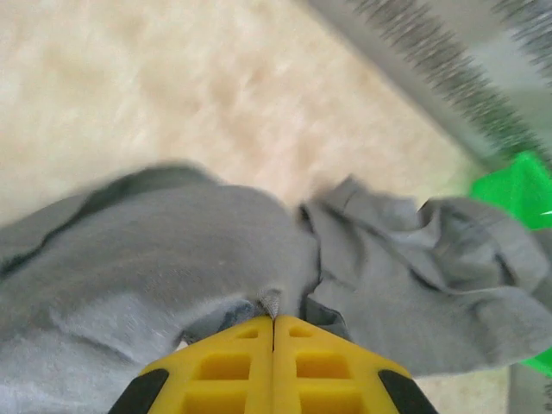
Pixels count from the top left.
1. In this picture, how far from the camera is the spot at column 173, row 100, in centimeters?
About 35.7 cm
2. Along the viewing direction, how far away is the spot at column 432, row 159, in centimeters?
About 62.3 cm
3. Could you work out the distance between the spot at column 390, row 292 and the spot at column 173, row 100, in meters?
About 0.313 m
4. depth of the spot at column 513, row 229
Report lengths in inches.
About 15.0 in
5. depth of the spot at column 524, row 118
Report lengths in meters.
About 0.605 m
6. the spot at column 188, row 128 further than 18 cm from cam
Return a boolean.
True
